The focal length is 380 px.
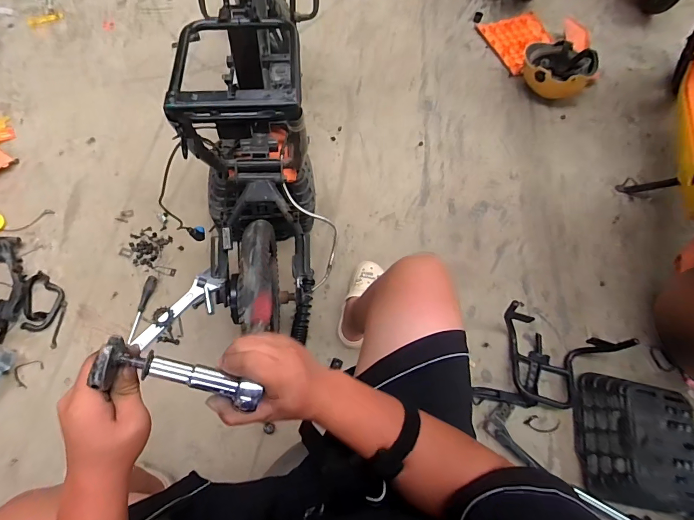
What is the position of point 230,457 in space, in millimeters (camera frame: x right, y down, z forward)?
(-306, 516, 956)

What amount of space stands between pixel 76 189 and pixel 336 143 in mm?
931

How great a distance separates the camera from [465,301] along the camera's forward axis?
3.944 feet

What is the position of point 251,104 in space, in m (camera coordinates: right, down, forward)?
(-0.152, -0.243, 0.586)

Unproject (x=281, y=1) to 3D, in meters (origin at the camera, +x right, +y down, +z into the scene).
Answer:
(-0.214, -0.827, 1.212)

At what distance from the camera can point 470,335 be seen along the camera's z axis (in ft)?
3.858

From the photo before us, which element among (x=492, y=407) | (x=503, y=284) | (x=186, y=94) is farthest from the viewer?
(x=503, y=284)

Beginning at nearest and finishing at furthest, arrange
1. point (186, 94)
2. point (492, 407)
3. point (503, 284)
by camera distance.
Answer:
point (186, 94) < point (492, 407) < point (503, 284)

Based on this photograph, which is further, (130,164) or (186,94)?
(130,164)

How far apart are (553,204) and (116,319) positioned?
1.499 metres

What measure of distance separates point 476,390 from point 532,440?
0.184 metres

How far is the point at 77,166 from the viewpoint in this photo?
1.253m

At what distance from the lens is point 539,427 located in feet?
3.519

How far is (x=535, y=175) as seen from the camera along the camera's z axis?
1.440 meters

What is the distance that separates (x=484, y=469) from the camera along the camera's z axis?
416mm

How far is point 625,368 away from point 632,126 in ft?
3.183

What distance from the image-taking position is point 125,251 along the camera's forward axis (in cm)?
114.5

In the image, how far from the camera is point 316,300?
1.158m

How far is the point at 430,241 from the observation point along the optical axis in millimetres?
1268

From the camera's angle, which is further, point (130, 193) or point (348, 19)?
point (348, 19)

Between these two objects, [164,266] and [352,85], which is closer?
[164,266]

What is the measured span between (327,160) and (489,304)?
74.2 centimetres

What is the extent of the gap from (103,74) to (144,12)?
366 millimetres
